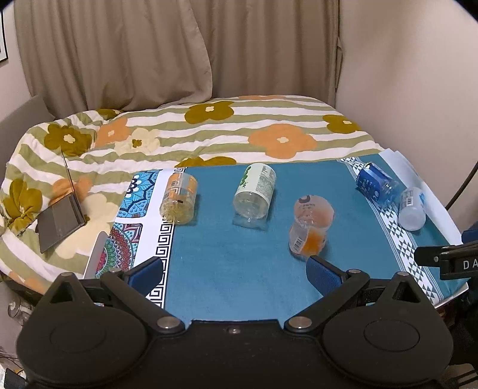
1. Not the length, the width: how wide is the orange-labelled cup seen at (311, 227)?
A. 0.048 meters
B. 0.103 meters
A
